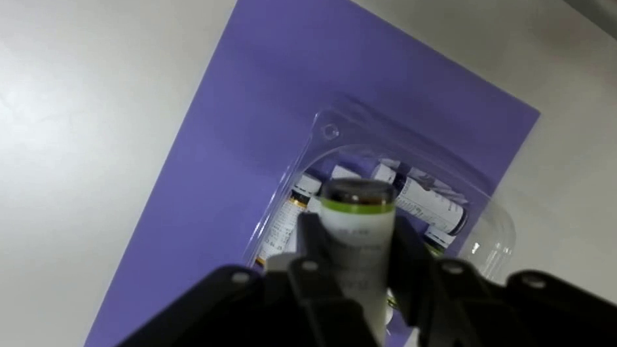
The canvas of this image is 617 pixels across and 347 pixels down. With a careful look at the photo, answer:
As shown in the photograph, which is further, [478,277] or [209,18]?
[209,18]

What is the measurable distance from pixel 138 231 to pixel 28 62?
0.459ft

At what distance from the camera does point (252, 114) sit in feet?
1.175

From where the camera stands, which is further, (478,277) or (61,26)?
(61,26)

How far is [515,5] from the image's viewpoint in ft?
1.285

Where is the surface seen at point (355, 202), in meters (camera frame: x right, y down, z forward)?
(0.015, 0.009, 0.153)

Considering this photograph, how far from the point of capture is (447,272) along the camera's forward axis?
5.03 inches

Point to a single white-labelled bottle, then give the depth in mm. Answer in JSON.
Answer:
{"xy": [357, 253], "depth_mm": 154}

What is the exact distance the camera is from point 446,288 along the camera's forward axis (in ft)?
0.392

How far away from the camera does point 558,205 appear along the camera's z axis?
44.7cm

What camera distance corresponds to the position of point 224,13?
339mm

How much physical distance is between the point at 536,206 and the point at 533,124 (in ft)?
0.244

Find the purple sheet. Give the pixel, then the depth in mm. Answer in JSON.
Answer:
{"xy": [223, 152], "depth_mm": 359}

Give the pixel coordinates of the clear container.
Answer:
[330,131]

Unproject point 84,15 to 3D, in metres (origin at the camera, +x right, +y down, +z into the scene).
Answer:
(-0.150, -0.106, 0.317)

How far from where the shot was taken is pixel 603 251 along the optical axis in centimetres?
47.3

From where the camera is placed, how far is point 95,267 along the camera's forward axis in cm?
35.6

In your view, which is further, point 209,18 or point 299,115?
point 299,115

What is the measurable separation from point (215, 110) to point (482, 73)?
0.214 metres

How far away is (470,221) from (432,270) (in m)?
0.318
